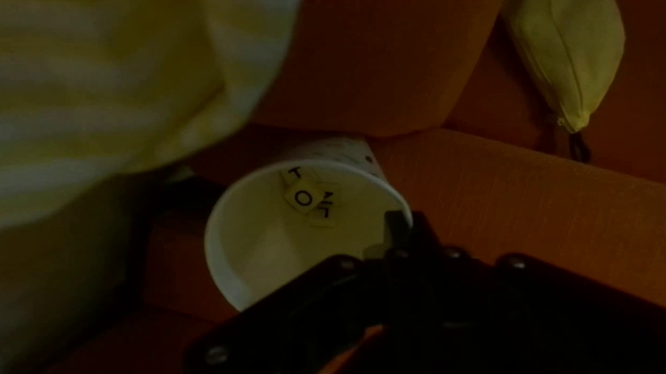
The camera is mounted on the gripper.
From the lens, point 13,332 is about 25.4 centimetres away.
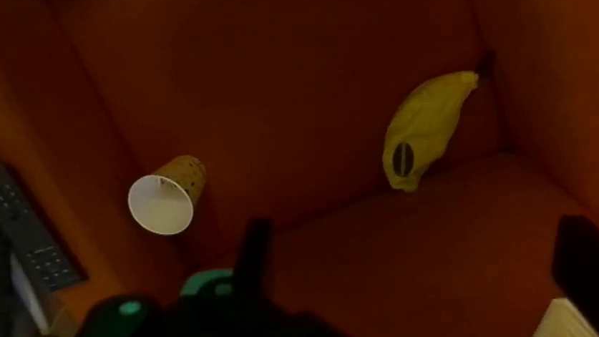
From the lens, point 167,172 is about 70.4 centimetres away.
